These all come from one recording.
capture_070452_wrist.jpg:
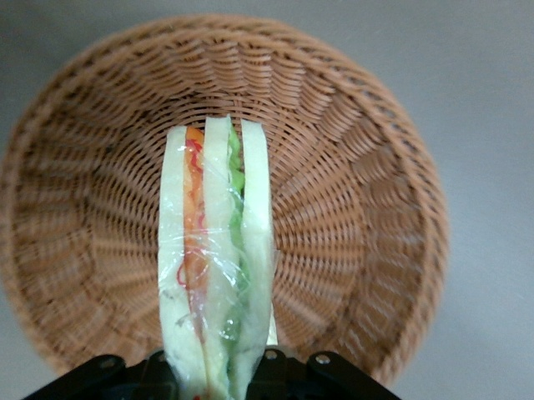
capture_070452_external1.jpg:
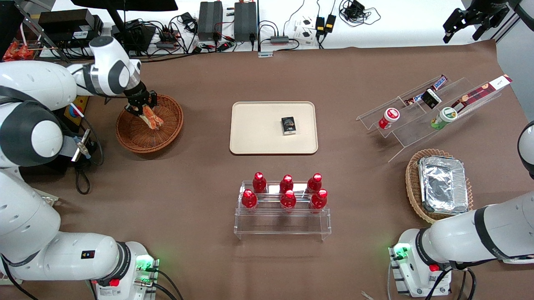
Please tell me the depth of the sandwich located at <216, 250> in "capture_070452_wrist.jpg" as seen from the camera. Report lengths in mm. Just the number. 112
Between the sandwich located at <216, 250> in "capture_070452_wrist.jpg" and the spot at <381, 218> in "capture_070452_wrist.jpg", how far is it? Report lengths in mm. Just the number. 151
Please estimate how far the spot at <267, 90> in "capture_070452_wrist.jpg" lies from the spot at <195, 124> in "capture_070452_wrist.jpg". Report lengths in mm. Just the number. 56
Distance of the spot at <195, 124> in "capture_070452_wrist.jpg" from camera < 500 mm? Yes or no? yes
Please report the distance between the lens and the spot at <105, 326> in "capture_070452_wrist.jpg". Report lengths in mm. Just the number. 256
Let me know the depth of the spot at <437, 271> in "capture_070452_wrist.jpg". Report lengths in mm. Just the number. 201
